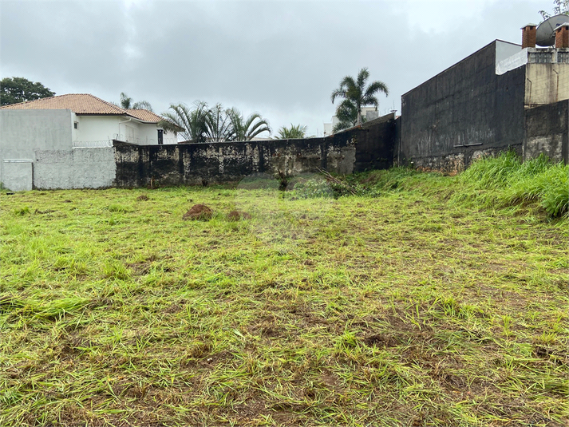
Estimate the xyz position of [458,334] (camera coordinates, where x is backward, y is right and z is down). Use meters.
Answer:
(-2.14, 1.01, 0.70)

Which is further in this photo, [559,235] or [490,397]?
[559,235]

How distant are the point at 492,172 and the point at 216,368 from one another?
7163 mm

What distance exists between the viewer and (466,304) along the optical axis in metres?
2.50

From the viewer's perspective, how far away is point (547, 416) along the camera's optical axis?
1.51m

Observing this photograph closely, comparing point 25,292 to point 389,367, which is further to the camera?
point 25,292

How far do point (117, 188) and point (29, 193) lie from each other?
2741mm

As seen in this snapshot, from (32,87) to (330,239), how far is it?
34717 millimetres

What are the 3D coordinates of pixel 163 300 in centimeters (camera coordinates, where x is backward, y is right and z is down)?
(-264, -86, 62)

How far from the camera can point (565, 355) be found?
190cm

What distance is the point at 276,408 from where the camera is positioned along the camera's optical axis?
1568mm

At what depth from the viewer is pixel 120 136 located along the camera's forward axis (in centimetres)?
2141

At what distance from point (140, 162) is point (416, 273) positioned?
1280 cm

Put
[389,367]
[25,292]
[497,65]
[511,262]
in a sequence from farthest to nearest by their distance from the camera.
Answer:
[497,65] → [511,262] → [25,292] → [389,367]

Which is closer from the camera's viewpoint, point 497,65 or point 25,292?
point 25,292

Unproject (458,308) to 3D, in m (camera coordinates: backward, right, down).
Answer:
(-2.44, 1.15, 0.63)

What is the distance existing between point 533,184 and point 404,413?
5403 mm

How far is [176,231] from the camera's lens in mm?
5168

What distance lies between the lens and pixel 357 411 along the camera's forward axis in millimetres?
1536

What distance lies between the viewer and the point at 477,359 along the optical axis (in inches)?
74.0

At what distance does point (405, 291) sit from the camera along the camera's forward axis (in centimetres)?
279

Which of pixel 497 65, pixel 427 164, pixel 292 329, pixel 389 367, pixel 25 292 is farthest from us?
pixel 427 164

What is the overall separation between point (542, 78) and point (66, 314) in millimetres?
8383
